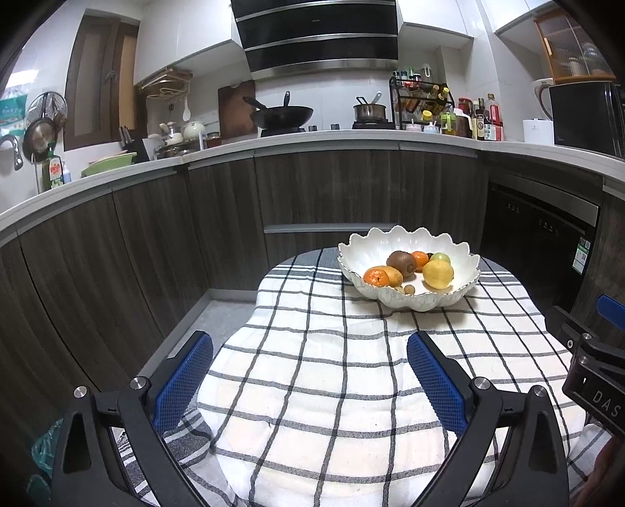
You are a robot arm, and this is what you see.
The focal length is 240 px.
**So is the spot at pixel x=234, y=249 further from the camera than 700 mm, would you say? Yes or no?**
yes

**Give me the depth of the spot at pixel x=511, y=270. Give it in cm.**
64.2 cm

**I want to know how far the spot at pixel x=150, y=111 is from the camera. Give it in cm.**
119.6 cm

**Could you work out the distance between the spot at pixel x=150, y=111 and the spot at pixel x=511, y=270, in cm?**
229.1 cm

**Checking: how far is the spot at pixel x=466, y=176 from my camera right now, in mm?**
791 mm

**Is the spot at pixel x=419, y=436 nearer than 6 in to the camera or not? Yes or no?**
no

